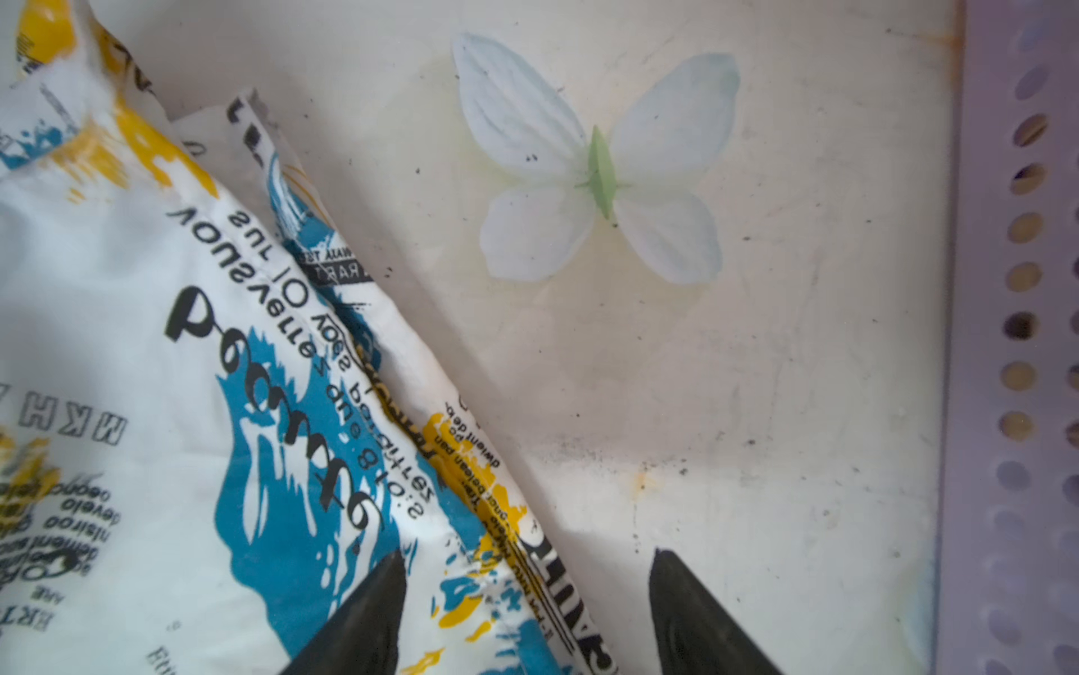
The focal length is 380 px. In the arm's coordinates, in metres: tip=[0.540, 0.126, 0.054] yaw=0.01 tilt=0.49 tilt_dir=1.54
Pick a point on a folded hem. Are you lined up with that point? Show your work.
Folded hem: at (467, 467)
Where the gripper would land: (522, 522)
Error right in the image ≈ -0.018 m
Error up in the image ≈ 0.017 m
Image right, in the arm's axes = (cos(yaw), sin(yaw)) = (cos(0.01), sin(0.01)) = (1.000, 0.010)
Image up, in the arm's axes = (-sin(yaw), cos(yaw)) = (-0.010, 1.000)
Move = error right × image right + error up × image up = -0.018 × (1.000, 0.010) + 0.017 × (-0.010, 1.000) = (-0.018, 0.017) m
Target = tip + move = (0.540, 0.126) + (-0.018, 0.017) = (0.522, 0.143) m
Distance to move = √((-0.018)² + 0.017²) = 0.025 m
Lined up (within 0.02 m)? 0.025 ≥ 0.02, so no
